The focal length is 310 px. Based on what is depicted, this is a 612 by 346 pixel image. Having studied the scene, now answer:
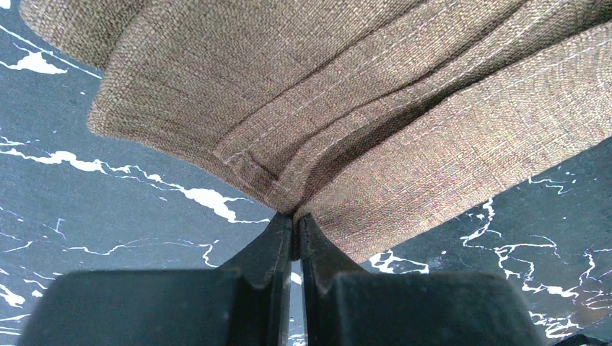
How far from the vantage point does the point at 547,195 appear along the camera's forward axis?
16.5 cm

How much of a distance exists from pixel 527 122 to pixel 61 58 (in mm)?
167

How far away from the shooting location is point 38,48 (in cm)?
9.9

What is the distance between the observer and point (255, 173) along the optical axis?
0.418 ft

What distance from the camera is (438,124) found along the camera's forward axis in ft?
0.378

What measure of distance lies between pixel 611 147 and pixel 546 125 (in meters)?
0.063

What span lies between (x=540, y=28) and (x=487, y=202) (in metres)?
0.091

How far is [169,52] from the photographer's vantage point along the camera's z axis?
9.2 cm

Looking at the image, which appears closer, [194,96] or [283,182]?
[194,96]

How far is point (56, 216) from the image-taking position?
0.142 m

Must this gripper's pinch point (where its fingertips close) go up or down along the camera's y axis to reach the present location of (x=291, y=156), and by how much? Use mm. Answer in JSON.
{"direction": "up", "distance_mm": 26}

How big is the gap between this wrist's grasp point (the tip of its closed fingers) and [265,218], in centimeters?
1.6

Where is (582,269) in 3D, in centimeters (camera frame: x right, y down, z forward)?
(19.8, 6.6, 21.6)

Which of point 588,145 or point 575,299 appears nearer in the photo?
point 588,145

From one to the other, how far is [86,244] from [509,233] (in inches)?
9.12

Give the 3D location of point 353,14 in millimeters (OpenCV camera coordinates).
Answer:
(16, -49, 95)

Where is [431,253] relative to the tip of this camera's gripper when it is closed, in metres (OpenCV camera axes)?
(0.081, 0.029, 0.037)

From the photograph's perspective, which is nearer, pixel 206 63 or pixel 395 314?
pixel 395 314

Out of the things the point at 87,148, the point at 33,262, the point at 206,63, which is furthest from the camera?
the point at 33,262

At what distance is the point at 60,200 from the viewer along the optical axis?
0.136 meters

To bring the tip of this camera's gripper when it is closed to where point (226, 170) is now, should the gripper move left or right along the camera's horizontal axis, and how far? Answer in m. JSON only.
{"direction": "left", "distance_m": 0.027}

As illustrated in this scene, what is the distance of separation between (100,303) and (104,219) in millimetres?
135

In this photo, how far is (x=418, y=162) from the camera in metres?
0.125

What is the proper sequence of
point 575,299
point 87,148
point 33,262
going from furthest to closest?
point 575,299 > point 33,262 > point 87,148

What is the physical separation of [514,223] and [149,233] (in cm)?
19.9

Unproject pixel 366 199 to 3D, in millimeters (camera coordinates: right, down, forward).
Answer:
(29, 10, 135)

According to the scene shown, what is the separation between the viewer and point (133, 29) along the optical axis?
8.8cm
